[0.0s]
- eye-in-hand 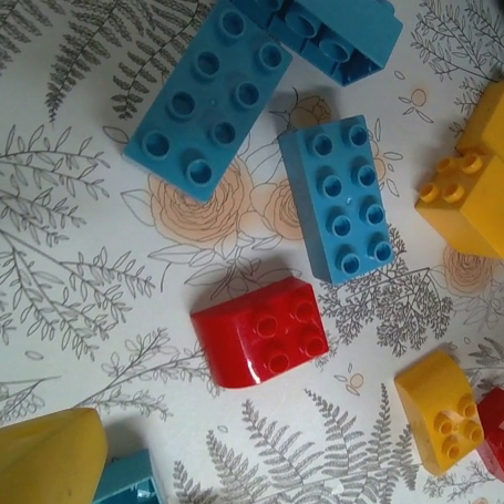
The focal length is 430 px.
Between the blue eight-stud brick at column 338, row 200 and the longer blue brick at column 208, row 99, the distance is 6 centimetres.
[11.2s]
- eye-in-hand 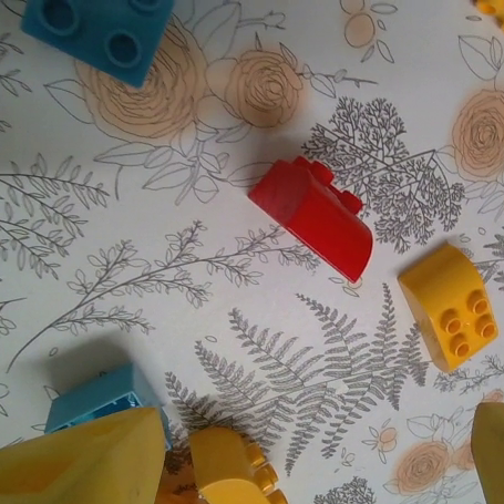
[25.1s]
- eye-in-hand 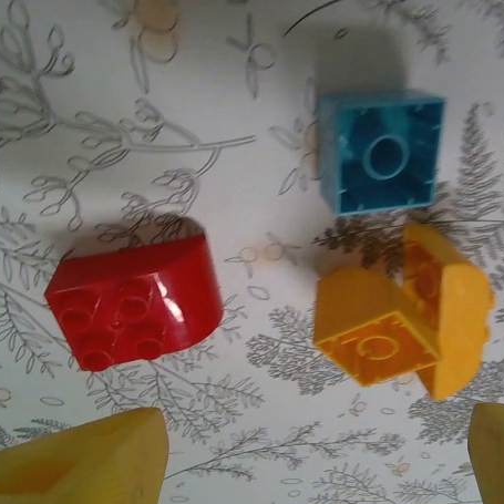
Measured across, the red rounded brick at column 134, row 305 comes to 5 centimetres.
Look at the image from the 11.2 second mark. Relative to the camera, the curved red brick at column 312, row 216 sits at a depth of 13 centimetres.
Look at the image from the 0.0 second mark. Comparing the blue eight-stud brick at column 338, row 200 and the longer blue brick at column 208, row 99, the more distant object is the blue eight-stud brick.
